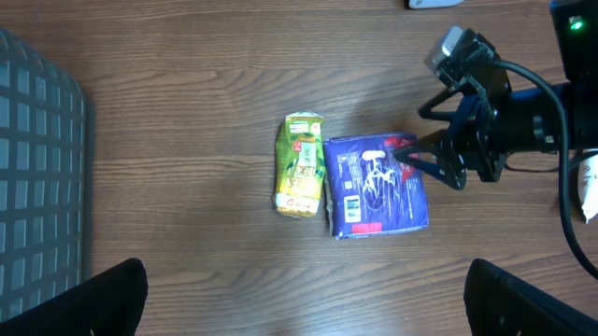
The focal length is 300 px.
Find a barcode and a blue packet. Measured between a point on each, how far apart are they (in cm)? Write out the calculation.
Barcode: pixel (351, 200), depth ≈ 37.8 cm
Blue packet: pixel (377, 204), depth ≈ 37.7 cm
Offset in the image plane ≈ 3.2 cm
Depth offset = 37.8 − 37.7 = 0.1 cm
Total distance = √(offset in the image plane² + depth offset²) = √(3.2² + 0.1²) = 3.2 cm
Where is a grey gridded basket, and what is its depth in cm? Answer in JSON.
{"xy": [47, 113], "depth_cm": 32.8}
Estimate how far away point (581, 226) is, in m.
0.450
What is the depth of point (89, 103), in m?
0.419
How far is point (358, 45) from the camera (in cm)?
44.8
